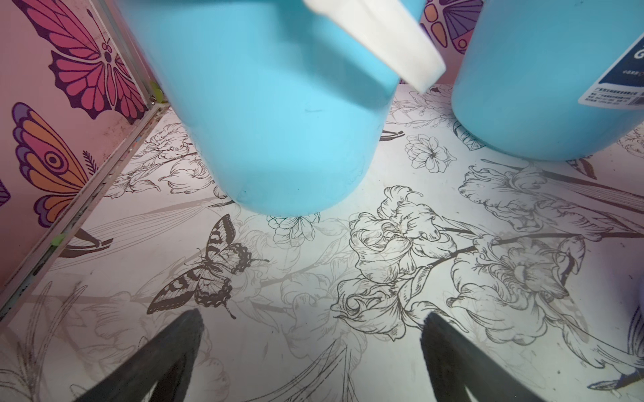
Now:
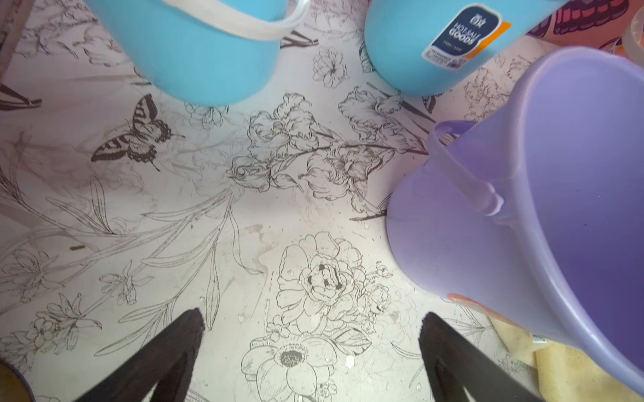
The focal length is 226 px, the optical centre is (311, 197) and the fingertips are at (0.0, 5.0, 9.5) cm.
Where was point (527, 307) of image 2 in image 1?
out of view
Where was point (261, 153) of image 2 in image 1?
[376, 270]
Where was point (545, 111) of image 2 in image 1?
out of view
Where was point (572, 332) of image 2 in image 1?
out of view
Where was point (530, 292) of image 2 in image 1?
out of view
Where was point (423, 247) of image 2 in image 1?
out of view
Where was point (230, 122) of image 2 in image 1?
[325, 232]
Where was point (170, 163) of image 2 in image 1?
[250, 304]
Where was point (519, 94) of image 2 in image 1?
out of view
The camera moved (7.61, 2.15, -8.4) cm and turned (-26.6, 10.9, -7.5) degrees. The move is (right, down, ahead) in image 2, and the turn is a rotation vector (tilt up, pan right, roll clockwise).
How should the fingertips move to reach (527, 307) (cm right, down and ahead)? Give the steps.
Match in image 1: out of view, so can't triangulate
Depth ≈ 13.6 cm
Right of the camera ≈ 13.1 cm
Down from the camera ≈ 6.2 cm
From the fingertips = (right, down, depth) − fingertips = (13.1, 6.2, 13.6) − (0.0, 5.0, 9.5) = (13.1, 1.2, 4.1) cm
If I closed now, would that point be between the fingertips? no
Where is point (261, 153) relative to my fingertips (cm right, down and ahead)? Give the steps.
Match in image 1: (376, 270)
Lens distortion: small
Without the rotation = (376, 270) rotated by (26.6, -10.9, 7.5) degrees = (326, 166)
Parallax in x = 326 − 261 = 65 px
Pixels from centre = 326 − 311 = 15 px
Depth = (focal length × move right − pixels from centre × move ahead) / parallax = (226 × 7.61 − 15 × (-8.4)) / 65 = (1719.86 − (-126)) / 65 = 1845.86 / 65 = 28.4 cm
Right of the camera ≈ -6.3 cm
Down from the camera ≈ -5.2 cm
From the fingertips = (right, down, depth) − fingertips = (-6.3, -5.2, 28.4) − (0.0, 5.0, 9.5) = (-6.3, -10.2, 18.9) cm
If I closed now, would that point be between the fingertips? no
